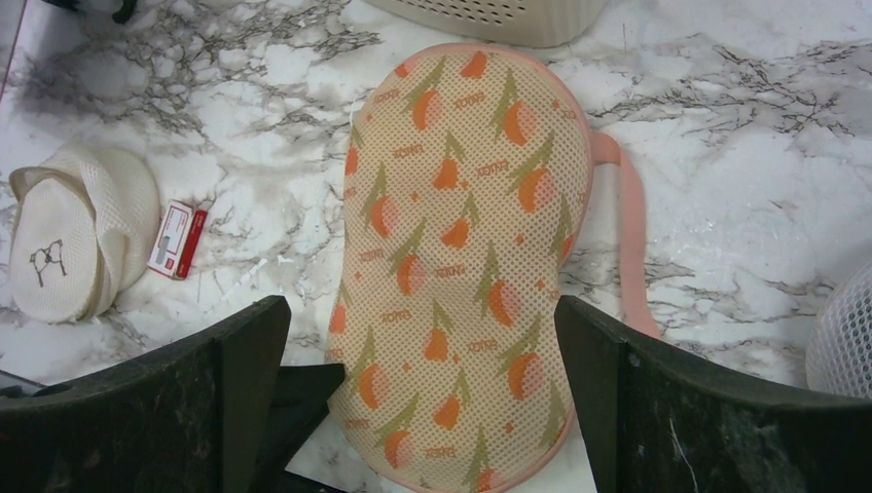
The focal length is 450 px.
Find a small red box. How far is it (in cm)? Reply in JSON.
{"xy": [177, 239], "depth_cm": 42.1}
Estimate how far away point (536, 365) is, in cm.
27.2
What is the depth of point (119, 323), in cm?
45.5
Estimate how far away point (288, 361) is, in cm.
38.3
